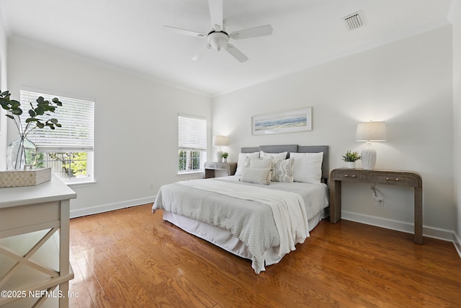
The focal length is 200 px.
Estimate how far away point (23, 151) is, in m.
1.40
